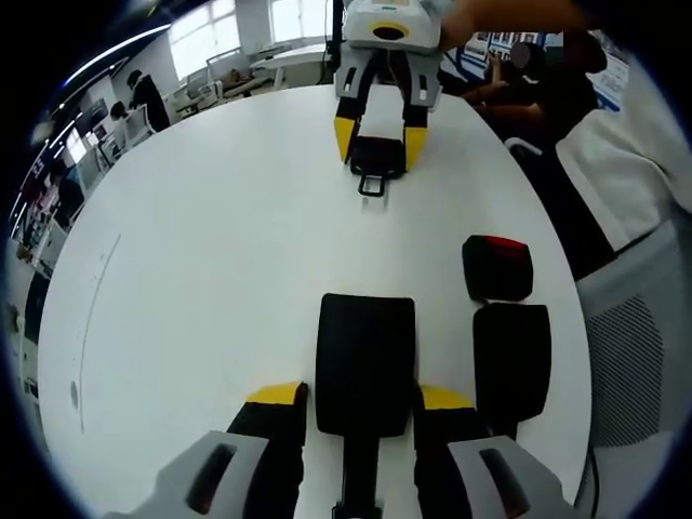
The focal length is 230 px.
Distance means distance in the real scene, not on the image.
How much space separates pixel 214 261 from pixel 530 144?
83.5 cm

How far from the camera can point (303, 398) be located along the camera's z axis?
0.09 metres

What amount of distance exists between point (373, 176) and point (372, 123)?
0.481ft

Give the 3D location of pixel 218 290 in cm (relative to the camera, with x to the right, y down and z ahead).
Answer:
(-9.8, 1.1, 14.5)

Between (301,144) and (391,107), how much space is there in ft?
0.65

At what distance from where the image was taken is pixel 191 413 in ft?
0.33

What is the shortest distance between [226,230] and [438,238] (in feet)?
0.57

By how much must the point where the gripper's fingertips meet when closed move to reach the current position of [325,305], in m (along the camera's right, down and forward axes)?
(-0.018, -0.043, 0.004)

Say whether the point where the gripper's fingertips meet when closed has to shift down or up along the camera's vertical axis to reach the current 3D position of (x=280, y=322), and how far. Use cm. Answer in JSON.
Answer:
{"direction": "up", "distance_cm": 2.9}

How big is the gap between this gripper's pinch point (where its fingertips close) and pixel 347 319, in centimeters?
3.7

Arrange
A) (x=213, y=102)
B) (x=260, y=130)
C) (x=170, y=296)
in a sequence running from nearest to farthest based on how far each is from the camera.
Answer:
(x=170, y=296) → (x=260, y=130) → (x=213, y=102)

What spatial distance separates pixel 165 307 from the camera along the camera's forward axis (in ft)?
0.45

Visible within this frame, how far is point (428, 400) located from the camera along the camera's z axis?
0.08m

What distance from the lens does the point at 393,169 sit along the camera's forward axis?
19.6cm

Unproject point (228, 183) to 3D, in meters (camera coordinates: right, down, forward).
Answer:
(-0.135, -0.099, 0.205)

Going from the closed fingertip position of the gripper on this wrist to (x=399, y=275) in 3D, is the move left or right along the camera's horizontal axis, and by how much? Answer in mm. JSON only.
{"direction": "right", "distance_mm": 27}

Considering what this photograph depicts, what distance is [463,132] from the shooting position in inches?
10.84

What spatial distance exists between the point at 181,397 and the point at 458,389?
0.18m

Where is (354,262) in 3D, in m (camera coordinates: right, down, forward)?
(0.000, -0.009, 0.157)

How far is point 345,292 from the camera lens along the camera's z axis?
146 millimetres

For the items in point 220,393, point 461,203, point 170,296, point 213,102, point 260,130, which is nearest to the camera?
point 220,393

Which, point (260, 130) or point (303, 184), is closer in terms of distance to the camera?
point (303, 184)

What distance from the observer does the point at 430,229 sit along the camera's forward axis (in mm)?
173

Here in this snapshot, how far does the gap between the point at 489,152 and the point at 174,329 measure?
1.332 feet

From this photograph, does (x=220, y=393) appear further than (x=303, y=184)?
No

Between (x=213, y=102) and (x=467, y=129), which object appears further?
(x=213, y=102)

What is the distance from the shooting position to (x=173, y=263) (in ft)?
0.51
